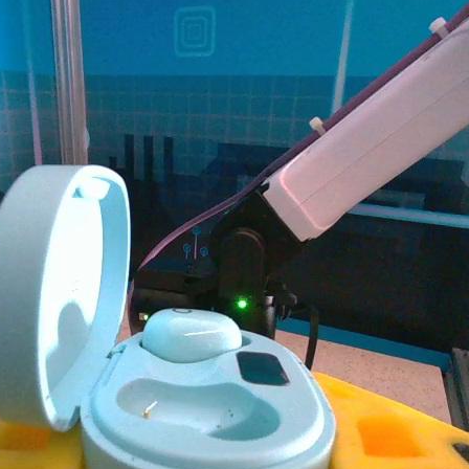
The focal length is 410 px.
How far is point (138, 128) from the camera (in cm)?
77.0
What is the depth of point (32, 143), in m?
0.755
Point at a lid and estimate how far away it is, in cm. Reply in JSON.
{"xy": [23, 294], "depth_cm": 5.8}
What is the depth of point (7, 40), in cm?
67.2
